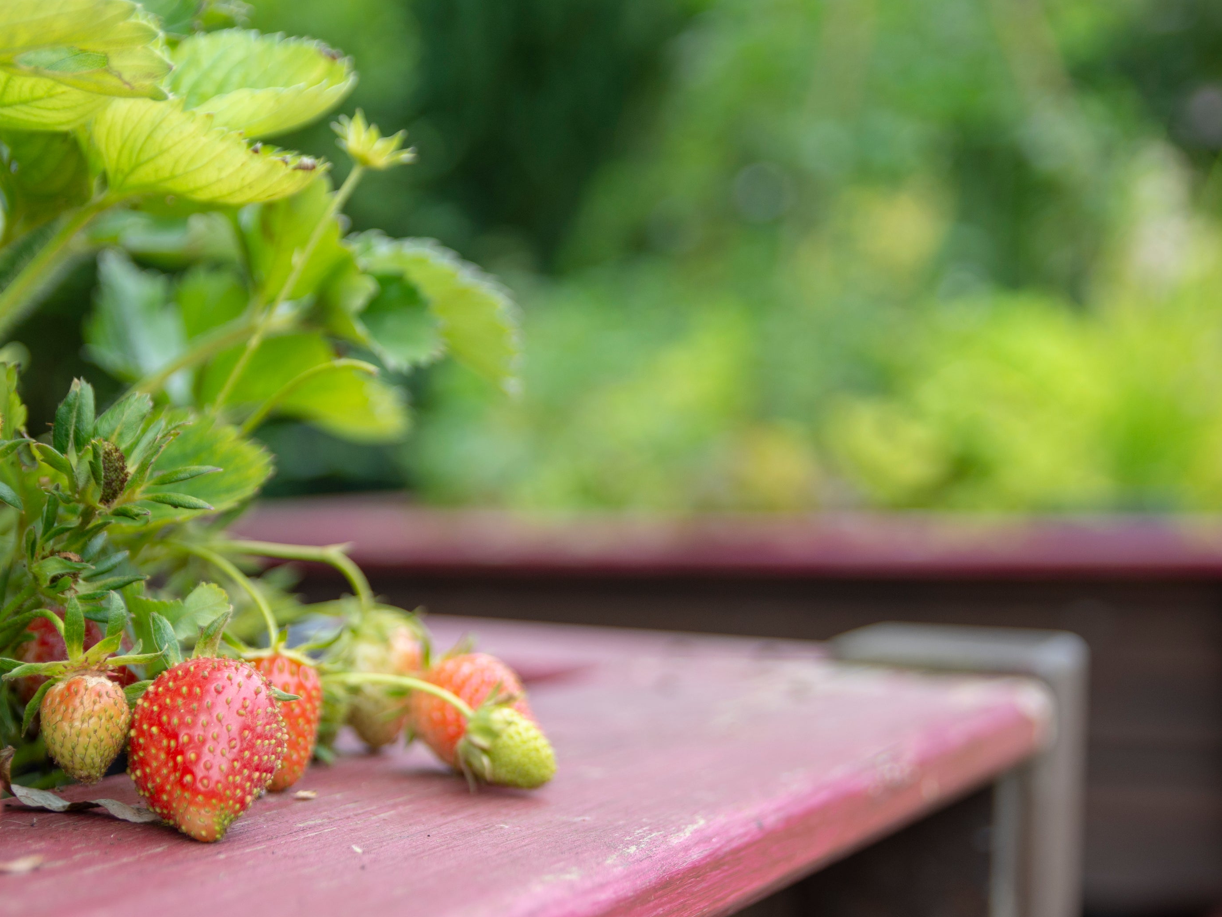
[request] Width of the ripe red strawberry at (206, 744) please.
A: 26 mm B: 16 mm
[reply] A: 26 mm
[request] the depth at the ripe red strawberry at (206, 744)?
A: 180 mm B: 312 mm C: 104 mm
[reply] B: 312 mm
